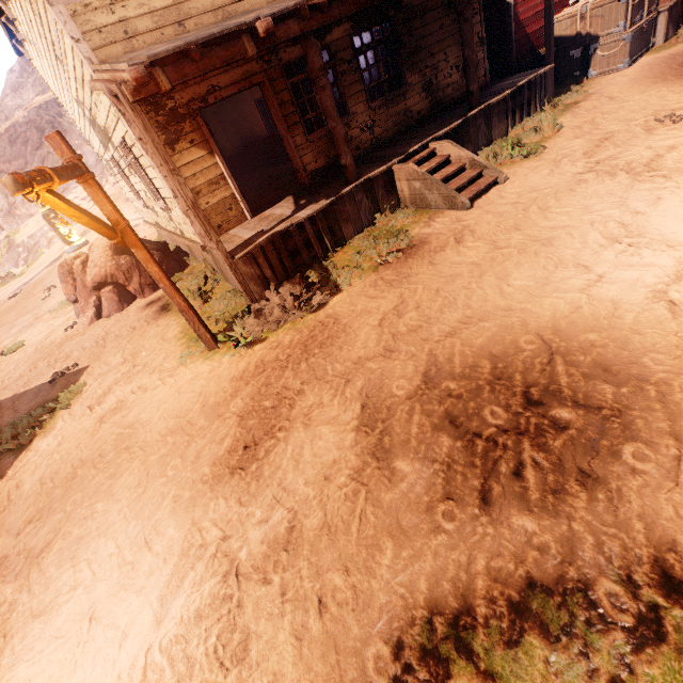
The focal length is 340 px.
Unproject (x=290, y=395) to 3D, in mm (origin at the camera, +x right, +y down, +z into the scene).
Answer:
(-631, 671, 4250)

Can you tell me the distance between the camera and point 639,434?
2.52 metres

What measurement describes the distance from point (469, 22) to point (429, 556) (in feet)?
32.4

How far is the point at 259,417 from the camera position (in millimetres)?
4137

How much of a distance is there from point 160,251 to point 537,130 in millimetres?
10844

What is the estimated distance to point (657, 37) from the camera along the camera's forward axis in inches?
411

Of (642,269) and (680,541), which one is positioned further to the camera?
(642,269)

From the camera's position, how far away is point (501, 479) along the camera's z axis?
2629 mm

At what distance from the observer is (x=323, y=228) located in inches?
269

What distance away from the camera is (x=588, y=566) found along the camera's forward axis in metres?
2.08

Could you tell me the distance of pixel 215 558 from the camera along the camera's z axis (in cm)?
296

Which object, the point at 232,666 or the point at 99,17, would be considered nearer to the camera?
the point at 232,666

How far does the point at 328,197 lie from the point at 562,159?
464cm

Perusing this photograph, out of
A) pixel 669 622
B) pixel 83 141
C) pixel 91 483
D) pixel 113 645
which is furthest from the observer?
pixel 83 141

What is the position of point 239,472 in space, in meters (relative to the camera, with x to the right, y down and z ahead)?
(-1.08, 1.38, 3.61)

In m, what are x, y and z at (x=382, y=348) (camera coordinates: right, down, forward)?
(0.52, 0.09, 4.30)

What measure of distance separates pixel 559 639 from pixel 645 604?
1.65 feet

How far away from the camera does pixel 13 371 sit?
891 cm

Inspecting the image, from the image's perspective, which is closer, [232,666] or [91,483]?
[232,666]

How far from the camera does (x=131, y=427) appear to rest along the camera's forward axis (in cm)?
498

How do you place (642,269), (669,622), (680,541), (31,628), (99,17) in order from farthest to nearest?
(99,17) > (642,269) > (31,628) > (680,541) > (669,622)

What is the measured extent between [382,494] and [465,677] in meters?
1.18

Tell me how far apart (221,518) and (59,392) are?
18.9ft
